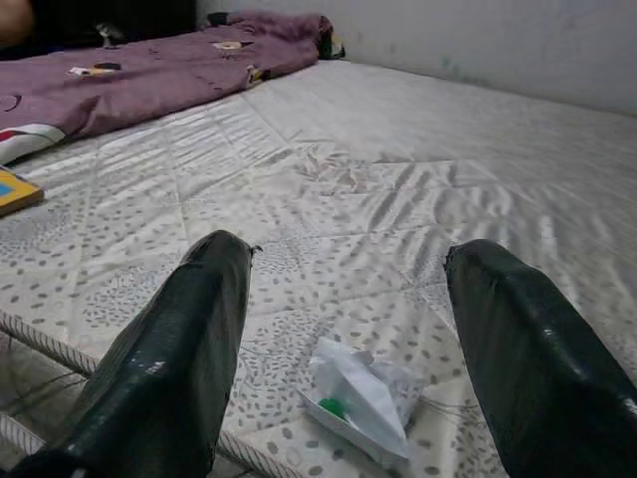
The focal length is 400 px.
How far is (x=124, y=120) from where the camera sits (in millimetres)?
676

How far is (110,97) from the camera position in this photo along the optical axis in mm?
687

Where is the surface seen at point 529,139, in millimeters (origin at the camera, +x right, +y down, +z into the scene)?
(449, -205, 859)

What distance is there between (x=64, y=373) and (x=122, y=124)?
19.74 inches

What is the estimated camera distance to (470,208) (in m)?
0.554

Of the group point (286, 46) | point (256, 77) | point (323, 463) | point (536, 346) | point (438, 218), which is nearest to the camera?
point (536, 346)

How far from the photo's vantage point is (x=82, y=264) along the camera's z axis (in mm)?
375

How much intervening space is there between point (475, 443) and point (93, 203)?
44.9 centimetres

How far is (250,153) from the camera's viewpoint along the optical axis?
63.4 cm

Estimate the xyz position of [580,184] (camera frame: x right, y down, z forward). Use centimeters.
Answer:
(44.1, -8.7, 67.7)

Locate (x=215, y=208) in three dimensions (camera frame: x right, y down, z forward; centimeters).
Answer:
(-12.1, -3.3, 48.1)

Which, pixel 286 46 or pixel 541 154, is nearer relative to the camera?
pixel 541 154

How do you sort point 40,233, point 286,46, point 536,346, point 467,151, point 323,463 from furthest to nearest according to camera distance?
point 286,46, point 467,151, point 40,233, point 323,463, point 536,346

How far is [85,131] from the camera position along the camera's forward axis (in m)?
0.619

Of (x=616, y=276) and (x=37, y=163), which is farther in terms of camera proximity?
(x=37, y=163)

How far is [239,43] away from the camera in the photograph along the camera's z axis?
1.270 metres

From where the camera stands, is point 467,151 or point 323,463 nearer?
point 323,463

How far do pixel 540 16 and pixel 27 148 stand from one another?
4.311 feet

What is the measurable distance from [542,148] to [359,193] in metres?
0.493

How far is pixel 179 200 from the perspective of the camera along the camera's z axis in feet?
1.604

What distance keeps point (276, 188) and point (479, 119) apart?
62.6cm

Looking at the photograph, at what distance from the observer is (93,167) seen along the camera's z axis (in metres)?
0.544

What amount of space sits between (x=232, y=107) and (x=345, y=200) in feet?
1.408
